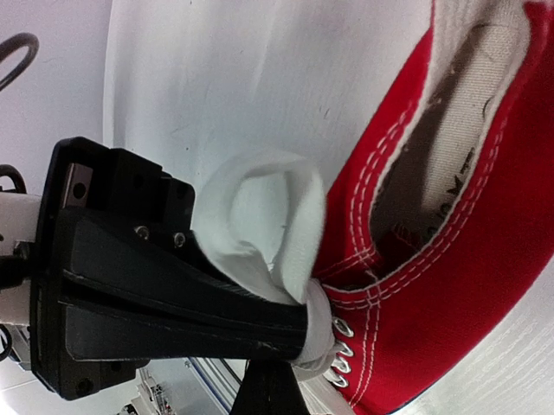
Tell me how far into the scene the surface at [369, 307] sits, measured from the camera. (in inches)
Maybe 3.1 inches.
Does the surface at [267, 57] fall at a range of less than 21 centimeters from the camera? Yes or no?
Yes
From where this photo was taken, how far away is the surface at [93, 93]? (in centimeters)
Depth: 48.5 centimeters.
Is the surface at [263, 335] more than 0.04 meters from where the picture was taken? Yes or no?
Yes
